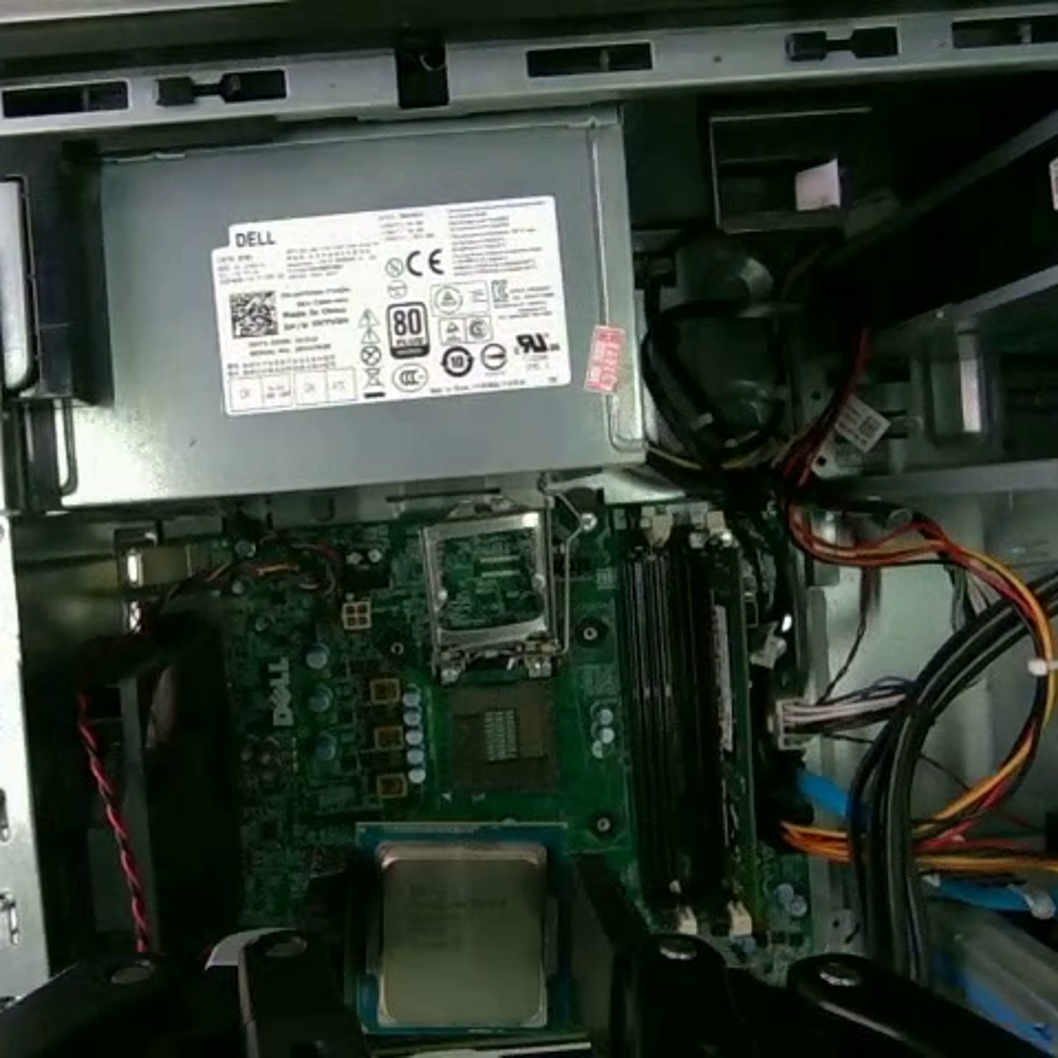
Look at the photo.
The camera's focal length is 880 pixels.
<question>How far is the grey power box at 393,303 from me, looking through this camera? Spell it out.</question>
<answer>Nineteen centimetres</answer>
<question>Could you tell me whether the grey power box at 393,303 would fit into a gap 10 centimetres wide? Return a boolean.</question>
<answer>True</answer>
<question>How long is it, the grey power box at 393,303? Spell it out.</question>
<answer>Twelve centimetres</answer>
